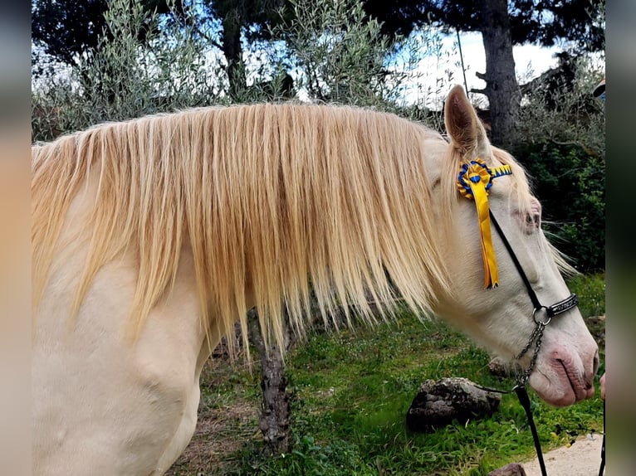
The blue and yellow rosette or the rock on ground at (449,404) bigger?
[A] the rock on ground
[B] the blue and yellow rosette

[A] the rock on ground

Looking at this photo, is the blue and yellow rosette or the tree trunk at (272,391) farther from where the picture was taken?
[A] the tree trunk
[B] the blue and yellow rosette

[A] the tree trunk

